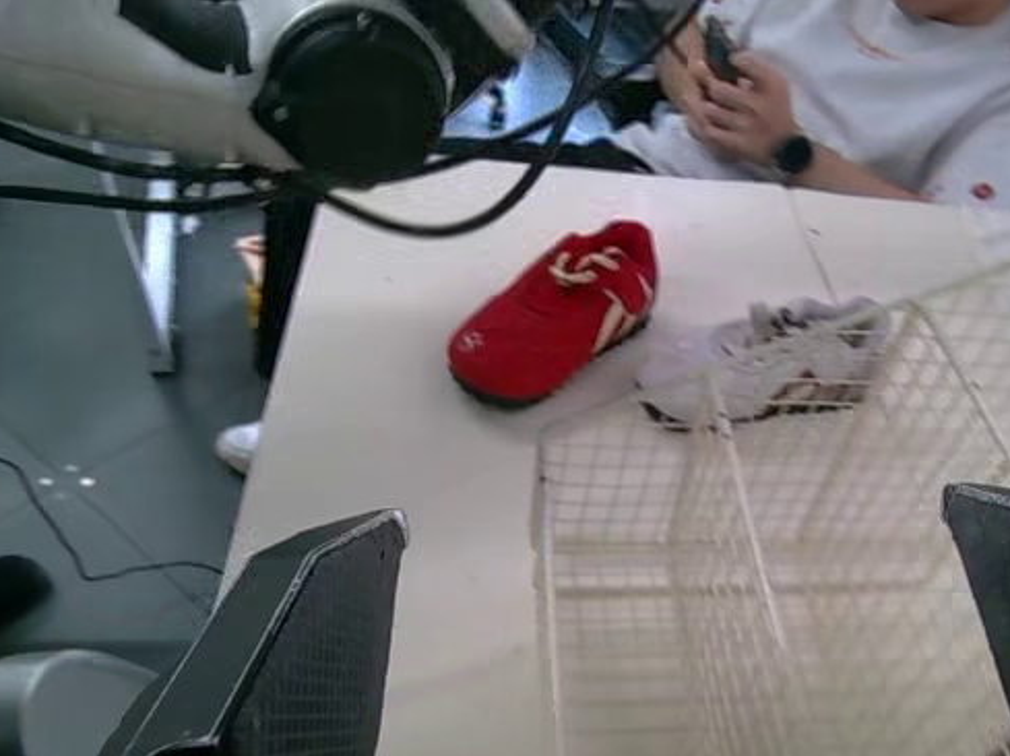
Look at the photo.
[request] In the actual world, the sneaker at pixel (234, 441) is how far from the shoe at pixel (583, 298)?
[reply] 95.2 centimetres.
[request] What would a ruler say the shoe at pixel (583, 298) is, lengthwise?
[reply] 15.2 centimetres.
